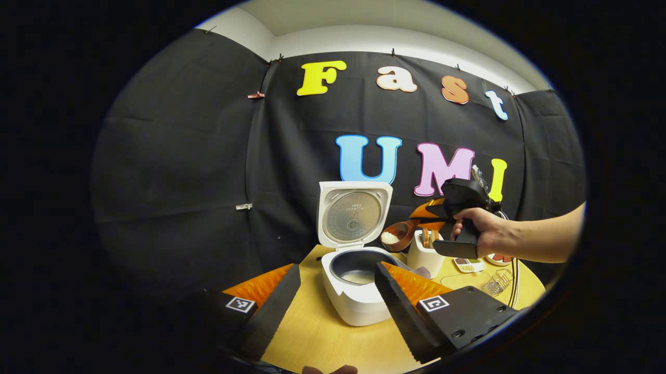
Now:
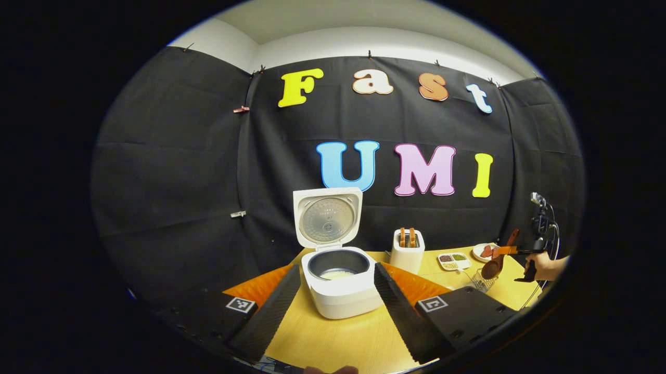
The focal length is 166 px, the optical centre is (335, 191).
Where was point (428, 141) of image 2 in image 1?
[449, 142]
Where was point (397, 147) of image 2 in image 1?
[420, 146]
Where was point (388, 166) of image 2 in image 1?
[408, 164]
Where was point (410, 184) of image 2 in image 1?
[430, 184]
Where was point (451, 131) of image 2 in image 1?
[471, 134]
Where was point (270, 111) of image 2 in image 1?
[287, 99]
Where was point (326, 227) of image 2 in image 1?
[350, 225]
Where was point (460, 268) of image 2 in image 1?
[476, 270]
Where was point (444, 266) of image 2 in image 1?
[461, 268]
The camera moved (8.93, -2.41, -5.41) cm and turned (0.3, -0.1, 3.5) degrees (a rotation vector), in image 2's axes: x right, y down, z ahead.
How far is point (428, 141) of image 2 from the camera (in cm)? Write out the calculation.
Match in image 1: (449, 142)
Lens distortion: too large to triangulate
Depth by eye ≈ 73.3 cm
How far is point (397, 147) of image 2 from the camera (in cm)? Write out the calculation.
Match in image 1: (420, 146)
Lens distortion: too large to triangulate
Depth by eye ≈ 77.8 cm
